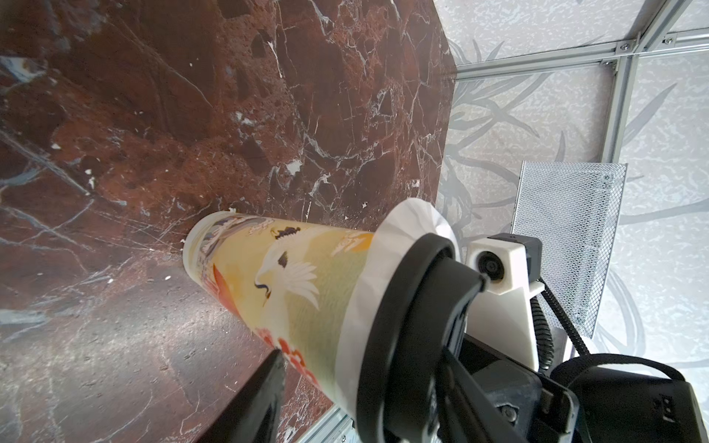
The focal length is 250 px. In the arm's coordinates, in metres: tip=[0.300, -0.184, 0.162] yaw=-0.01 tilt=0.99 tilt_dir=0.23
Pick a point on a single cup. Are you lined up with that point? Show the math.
Single cup: pixel (292, 283)
Spot straight below the gripper: (218, 285)
Offset right in the image: about -0.004 m
Offset up in the image: about 0.024 m
Image right, in the arm's axes = (cos(yaw), sin(yaw)) = (cos(-0.01), sin(-0.01)) = (1.000, -0.010)
Image up, in the arm's axes = (-sin(yaw), cos(yaw)) = (0.010, 1.000)
Move = offset right * image right + offset up * image up = -0.004 * (1.000, -0.010) + 0.024 * (0.010, 1.000) = (-0.004, 0.024) m
Target = tip + move = (0.300, -0.184) + (-0.004, 0.024) = (0.296, -0.160) m
Distance to move = sqrt((-0.004)^2 + 0.024^2) = 0.024 m
Lined up (within 0.02 m)? 0.024 >= 0.02, so no
